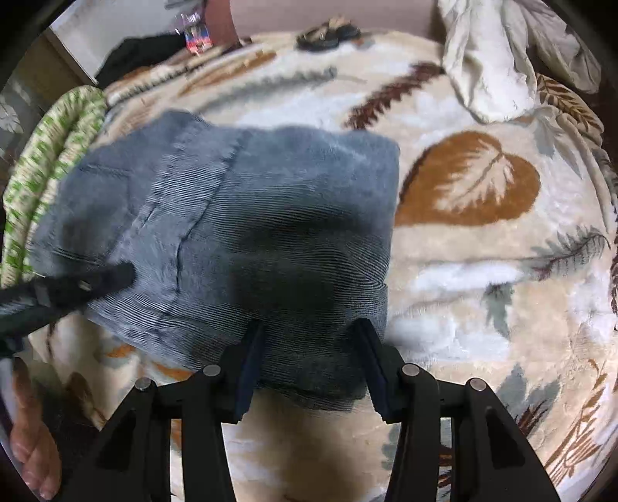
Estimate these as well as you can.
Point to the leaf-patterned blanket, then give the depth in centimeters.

(482, 270), 11.9 centimetres

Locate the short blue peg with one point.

short blue peg not visible

